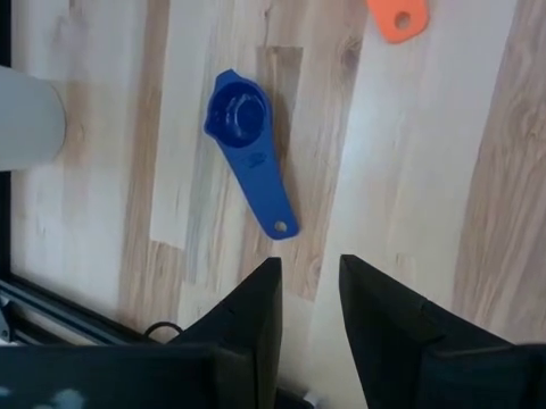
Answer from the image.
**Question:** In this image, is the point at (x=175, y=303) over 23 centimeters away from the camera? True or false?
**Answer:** True

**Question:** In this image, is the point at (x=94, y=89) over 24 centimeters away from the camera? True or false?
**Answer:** True

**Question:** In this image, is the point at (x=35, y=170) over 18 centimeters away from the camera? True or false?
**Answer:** True

